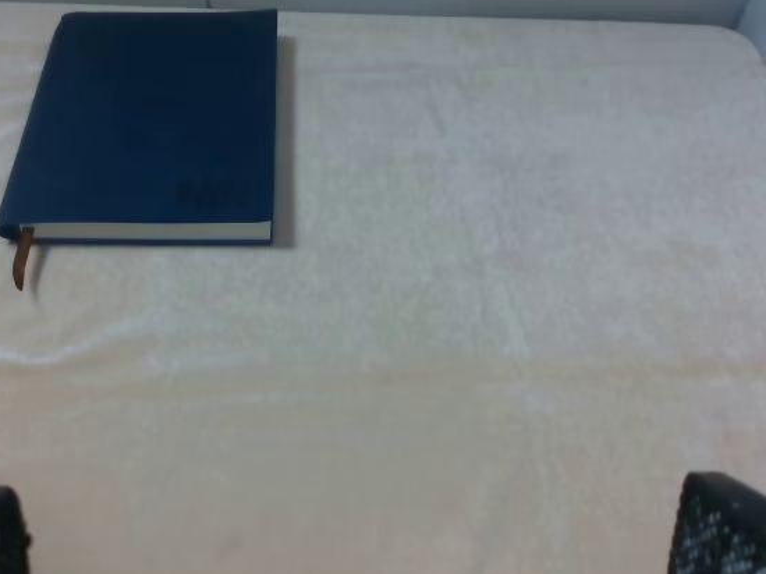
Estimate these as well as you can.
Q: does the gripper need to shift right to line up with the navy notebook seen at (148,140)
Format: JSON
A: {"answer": false}
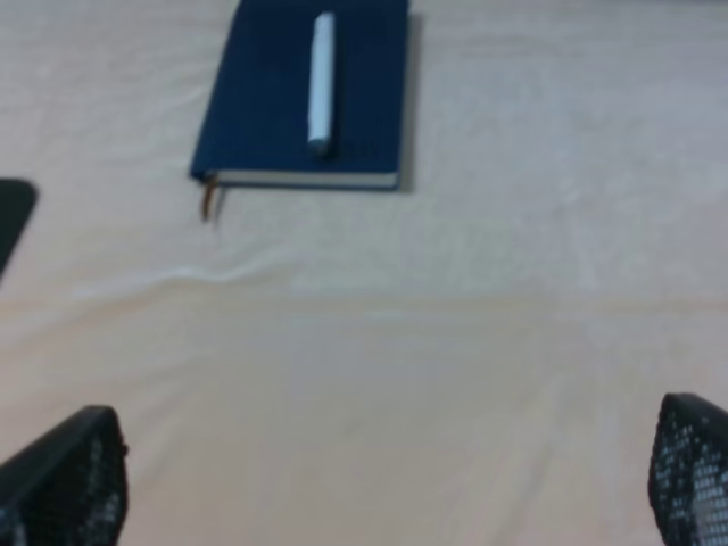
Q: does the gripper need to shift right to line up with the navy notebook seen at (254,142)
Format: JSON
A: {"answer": false}
